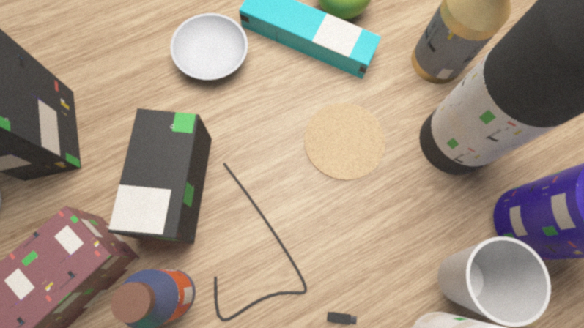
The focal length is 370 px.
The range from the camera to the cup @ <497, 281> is 387 millimetres.
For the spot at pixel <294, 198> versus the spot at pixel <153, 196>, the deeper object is the spot at pixel <294, 198>.
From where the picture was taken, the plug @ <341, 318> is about 393 millimetres away.
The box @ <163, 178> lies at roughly 363 millimetres from the camera.
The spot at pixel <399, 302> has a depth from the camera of 405 millimetres.
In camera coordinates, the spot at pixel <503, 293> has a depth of 374 millimetres.
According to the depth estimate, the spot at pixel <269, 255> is 416 millimetres from the camera.
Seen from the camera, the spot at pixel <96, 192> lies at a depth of 432 millimetres.
